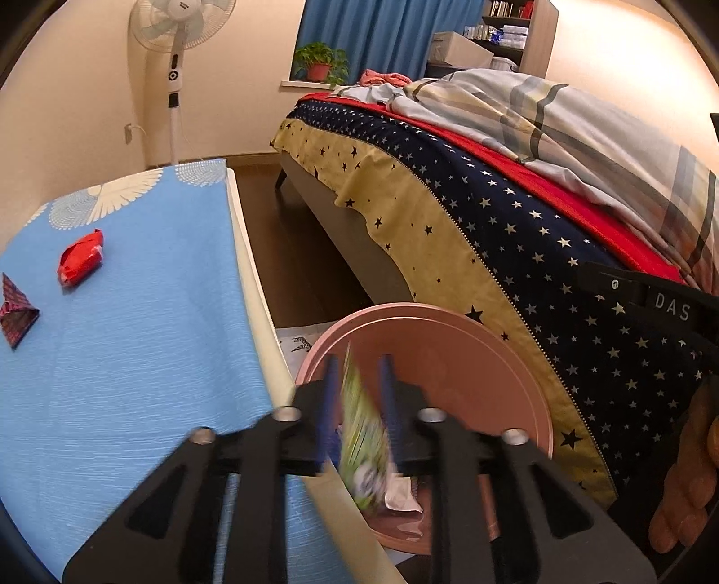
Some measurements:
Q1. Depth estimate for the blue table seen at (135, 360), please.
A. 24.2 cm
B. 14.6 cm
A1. B

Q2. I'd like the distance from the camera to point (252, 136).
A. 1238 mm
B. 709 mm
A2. A

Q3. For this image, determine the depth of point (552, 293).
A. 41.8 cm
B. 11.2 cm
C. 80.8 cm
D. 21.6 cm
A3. D

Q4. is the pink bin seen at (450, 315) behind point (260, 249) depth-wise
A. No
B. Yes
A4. A

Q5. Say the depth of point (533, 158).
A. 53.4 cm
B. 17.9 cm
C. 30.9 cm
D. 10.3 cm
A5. C

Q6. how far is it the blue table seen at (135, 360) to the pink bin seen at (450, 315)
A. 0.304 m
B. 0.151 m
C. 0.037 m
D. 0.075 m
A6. A

